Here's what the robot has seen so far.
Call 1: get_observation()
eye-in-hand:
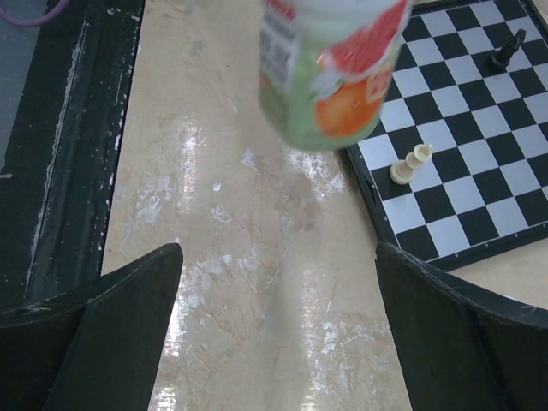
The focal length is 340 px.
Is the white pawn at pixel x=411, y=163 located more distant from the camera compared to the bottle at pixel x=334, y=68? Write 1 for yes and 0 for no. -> 1
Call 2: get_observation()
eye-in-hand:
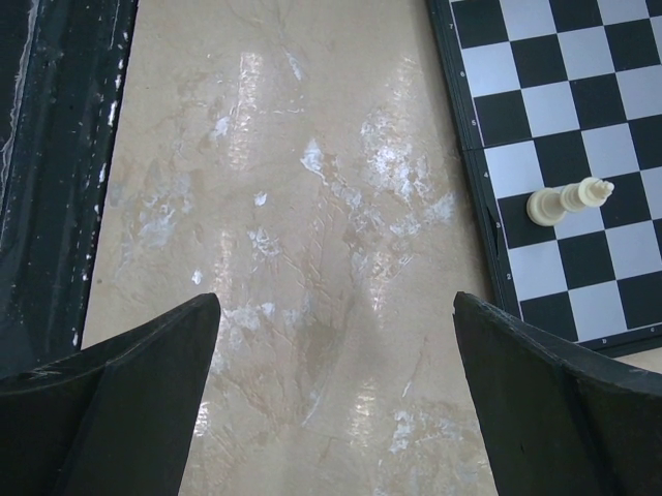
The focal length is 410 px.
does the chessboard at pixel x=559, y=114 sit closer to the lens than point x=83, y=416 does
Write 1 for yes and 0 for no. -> 0
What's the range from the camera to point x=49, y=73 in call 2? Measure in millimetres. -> 282
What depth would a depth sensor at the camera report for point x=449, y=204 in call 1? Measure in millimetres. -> 350
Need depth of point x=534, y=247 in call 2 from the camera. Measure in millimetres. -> 275
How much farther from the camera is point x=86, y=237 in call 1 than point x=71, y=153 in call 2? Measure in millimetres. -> 55
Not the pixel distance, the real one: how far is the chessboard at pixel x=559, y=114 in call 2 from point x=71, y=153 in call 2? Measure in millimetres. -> 341
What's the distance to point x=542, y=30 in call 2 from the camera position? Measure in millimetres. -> 285
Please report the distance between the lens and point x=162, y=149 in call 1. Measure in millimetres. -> 368
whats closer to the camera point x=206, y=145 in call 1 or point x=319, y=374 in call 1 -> point x=319, y=374 in call 1
